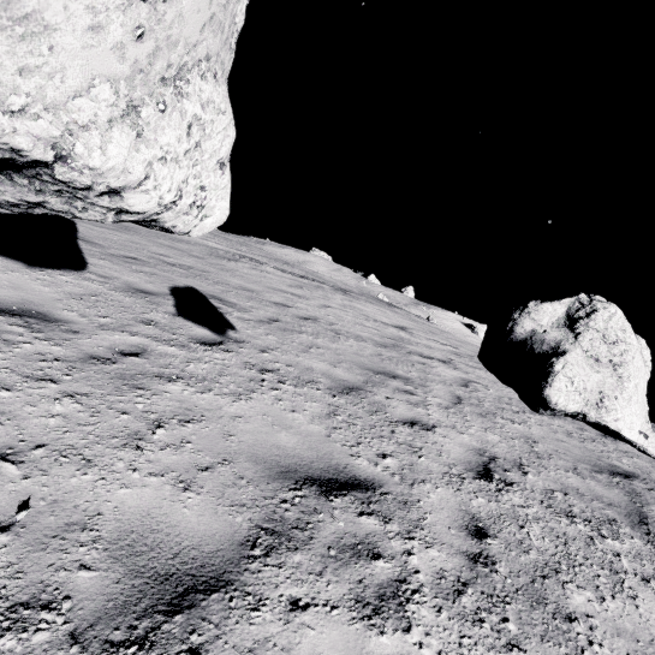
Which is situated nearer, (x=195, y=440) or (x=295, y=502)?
(x=295, y=502)

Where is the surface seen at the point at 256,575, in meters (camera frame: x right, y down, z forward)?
(-0.43, 1.49, 2.39)

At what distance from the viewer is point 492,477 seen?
4.88 meters

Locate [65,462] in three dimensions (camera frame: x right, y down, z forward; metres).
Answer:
(-1.81, 0.92, 2.65)

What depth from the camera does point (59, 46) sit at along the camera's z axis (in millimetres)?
837

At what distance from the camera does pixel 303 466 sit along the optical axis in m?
3.63

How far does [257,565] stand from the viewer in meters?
2.45

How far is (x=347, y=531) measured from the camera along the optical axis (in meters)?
3.03

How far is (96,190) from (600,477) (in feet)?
25.0

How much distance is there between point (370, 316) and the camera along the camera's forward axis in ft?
45.1

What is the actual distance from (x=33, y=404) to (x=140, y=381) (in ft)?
3.33

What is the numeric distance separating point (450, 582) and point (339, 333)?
689cm

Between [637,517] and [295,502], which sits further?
[637,517]

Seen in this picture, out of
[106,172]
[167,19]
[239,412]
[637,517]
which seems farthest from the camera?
[637,517]

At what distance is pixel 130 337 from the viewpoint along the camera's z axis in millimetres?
4944

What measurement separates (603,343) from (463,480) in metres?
3.13

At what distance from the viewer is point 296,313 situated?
10117 millimetres

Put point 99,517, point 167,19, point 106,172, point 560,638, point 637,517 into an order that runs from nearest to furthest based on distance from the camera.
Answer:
point 167,19 < point 106,172 < point 99,517 < point 560,638 < point 637,517

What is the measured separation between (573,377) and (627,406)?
0.26 m

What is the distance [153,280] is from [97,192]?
7.35 meters

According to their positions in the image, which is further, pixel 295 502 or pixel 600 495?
pixel 600 495

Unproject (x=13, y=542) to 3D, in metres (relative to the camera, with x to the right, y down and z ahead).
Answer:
(-1.65, 1.12, 2.03)

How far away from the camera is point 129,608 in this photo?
1.95 metres
